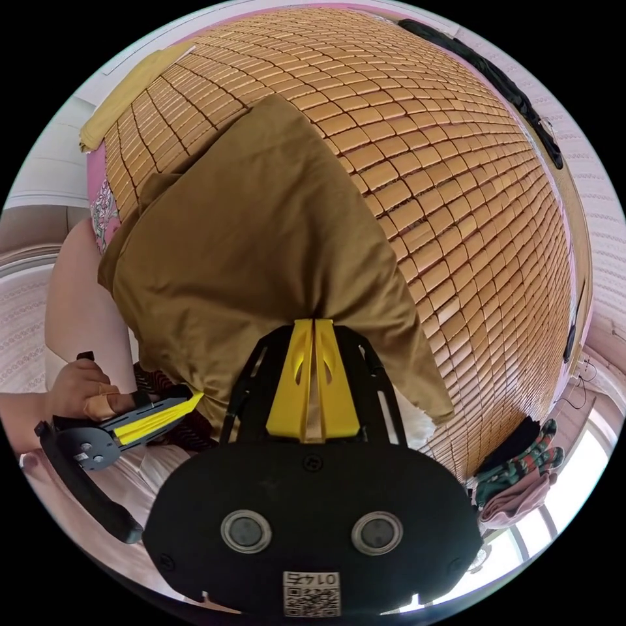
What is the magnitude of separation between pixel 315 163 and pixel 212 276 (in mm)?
126

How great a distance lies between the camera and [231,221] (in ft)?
0.416

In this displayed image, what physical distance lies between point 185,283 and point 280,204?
0.110 meters

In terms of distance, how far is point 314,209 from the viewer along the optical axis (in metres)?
0.127

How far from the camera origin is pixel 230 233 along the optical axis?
5.12 inches

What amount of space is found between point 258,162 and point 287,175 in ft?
0.091

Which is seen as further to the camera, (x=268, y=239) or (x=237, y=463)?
(x=268, y=239)

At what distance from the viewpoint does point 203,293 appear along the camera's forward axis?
0.146m

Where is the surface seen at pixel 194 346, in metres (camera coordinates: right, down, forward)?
(-0.124, 0.028, 0.162)

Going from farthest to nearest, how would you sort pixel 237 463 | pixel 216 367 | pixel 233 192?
pixel 216 367 > pixel 233 192 > pixel 237 463

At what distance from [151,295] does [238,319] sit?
0.102m

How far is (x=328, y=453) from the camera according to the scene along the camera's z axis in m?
0.046

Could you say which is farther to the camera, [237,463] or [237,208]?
[237,208]

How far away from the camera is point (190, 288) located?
144 millimetres

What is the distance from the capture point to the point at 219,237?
0.130 m

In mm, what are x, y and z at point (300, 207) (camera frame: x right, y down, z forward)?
(-12, -86, 127)

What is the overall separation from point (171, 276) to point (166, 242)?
1.28 inches

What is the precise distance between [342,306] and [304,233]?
66 millimetres

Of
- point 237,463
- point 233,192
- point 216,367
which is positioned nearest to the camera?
point 237,463

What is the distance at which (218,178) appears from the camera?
0.366 feet

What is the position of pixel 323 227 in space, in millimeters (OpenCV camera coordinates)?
(6, -71, 130)

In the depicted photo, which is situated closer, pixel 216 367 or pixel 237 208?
pixel 237 208

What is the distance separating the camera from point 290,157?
0.109 meters
